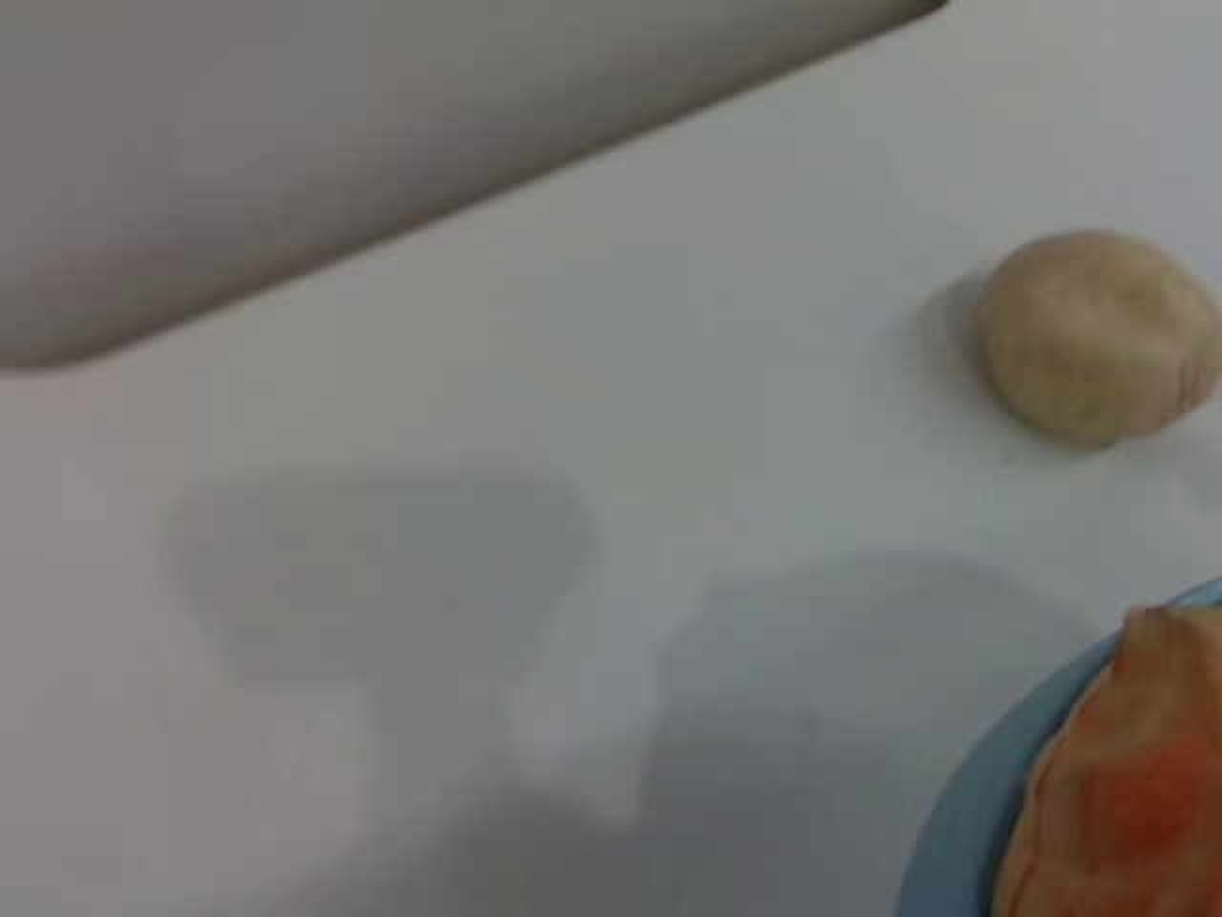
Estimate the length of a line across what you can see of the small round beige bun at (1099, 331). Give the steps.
Actual size ≈ 5.9 cm
Endpoints: (1067, 234), (1135, 438)
Size in the image = sqrt((1135 - 1067)^2 + (438 - 234)^2) = 215 px
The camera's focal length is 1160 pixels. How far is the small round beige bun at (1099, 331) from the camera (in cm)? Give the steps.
Depth = focal length * actual size / size in the image = 1160 * 5.9 / 215 = 31.8 cm
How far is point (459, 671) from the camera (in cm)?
28.6
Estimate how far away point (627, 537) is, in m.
0.308
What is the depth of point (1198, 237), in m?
0.378
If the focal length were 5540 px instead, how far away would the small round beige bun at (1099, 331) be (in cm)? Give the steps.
Depth = focal length * actual size / size in the image = 5540 * 5.9 / 215 = 152.0 cm
